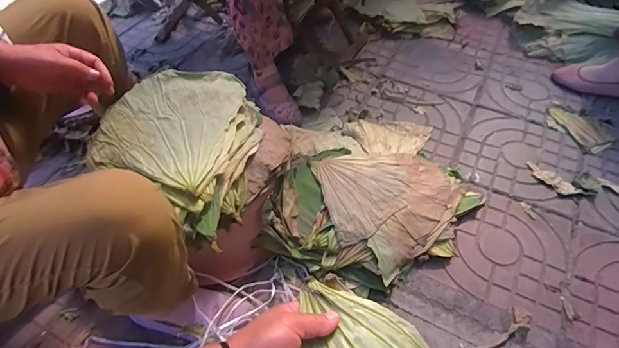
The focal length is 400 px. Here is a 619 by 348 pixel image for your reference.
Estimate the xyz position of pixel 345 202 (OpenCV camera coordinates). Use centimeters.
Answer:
(8.2, 6.4, 89.8)

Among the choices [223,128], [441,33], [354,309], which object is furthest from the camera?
[441,33]

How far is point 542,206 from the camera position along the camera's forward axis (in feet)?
3.198

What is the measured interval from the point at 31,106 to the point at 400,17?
3.766 ft

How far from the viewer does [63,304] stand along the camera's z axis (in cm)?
82.7

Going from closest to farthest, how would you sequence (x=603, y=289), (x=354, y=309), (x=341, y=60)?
(x=354, y=309) < (x=603, y=289) < (x=341, y=60)

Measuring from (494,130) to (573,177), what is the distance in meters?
0.230

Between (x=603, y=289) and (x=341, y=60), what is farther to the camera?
(x=341, y=60)

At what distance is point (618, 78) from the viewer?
1.169m

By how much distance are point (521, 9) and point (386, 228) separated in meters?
1.084

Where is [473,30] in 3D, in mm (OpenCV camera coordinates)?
(592, -518, 1439)

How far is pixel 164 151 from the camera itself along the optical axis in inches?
29.82

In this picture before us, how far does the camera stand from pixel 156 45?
4.469 feet

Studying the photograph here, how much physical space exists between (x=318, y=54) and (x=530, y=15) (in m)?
0.796

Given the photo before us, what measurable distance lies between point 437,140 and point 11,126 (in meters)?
0.962

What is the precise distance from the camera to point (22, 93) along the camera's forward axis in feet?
2.169

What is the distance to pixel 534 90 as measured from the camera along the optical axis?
124.4 cm

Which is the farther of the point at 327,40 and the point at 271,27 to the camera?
the point at 327,40

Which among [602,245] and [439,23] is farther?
[439,23]

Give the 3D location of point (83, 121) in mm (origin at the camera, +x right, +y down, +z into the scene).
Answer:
(-607, -143, 1072)

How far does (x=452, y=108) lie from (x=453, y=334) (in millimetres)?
662

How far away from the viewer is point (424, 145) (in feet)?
3.580

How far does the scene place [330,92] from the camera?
1.215 m
